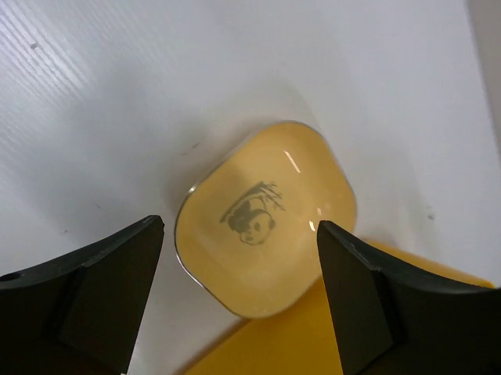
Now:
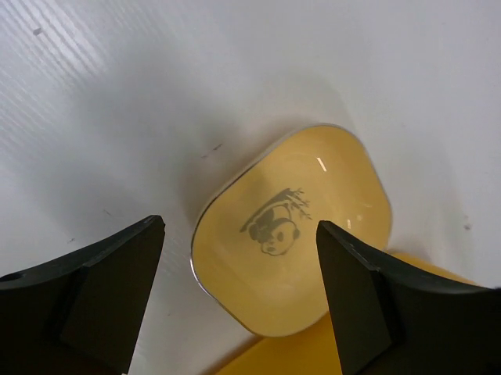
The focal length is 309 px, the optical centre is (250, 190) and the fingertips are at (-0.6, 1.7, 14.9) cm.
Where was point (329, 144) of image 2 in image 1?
[295, 139]
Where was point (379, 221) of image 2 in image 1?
[344, 208]
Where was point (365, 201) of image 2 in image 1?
[331, 192]
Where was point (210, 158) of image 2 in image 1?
[188, 155]
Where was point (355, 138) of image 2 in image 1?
[318, 135]
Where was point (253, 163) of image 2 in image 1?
[227, 158]
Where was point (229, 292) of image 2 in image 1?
[213, 278]
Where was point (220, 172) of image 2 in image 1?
[197, 167]
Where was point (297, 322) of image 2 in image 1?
[278, 302]
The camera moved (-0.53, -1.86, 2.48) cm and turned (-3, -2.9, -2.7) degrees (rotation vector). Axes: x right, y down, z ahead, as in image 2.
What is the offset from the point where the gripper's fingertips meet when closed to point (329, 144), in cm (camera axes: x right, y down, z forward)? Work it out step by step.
In image 1: (295, 139)
Lens distortion: small
With the camera's turn undone = (295, 139) rotated by (3, 2.9, 2.7) degrees = (314, 124)
Parallax in y = 124 - 144 = -20 px
Pixels from centre = 124 - 190 = -66 px
Depth = (focal length * move down - pixels from centre * move ahead) / parallax = (309 * (-1.86) - (-66) * 2.48) / (-20) = (-574.74 - (-163.68)) / (-20) = -411.06 / (-20) = 20.6 cm
Right of the camera = (x - centre x) * depth / focal length = (329 - 250) * 20.6 / 309 = 5.3 cm
Down from the camera = (y - centre y) * depth / focal length = (144 - 190) * 20.6 / 309 = -3.1 cm
From the fingertips = (right, down, depth) - fingertips = (5.3, -3.1, 20.6) - (-0.6, 1.7, 14.9) = (5.9, -4.8, 5.7) cm
Would the fingertips close on that exact spot? no
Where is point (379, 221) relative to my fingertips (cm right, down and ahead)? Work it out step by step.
In image 1: (344, 208)
Lens distortion: small
With the camera's turn undone = (344, 208) rotated by (3, 2.9, 2.7) degrees = (361, 197)
Parallax in y = 197 - 221 = -24 px
Pixels from centre = 197 - 190 = 7 px
Depth = (focal length * move down - pixels from centre * move ahead) / parallax = (309 * (-1.86) - 7 * 2.48) / (-24) = (-574.74 - 17.36) / (-24) = -592.1 / (-24) = 24.7 cm
Right of the camera = (x - centre x) * depth / focal length = (379 - 250) * 24.7 / 309 = 10.3 cm
Down from the camera = (y - centre y) * depth / focal length = (221 - 190) * 24.7 / 309 = 2.5 cm
From the fingertips = (right, down, depth) - fingertips = (10.3, 2.5, 24.7) - (-0.6, 1.7, 14.9) = (10.9, 0.8, 9.8) cm
Would the fingertips close on that exact spot? no
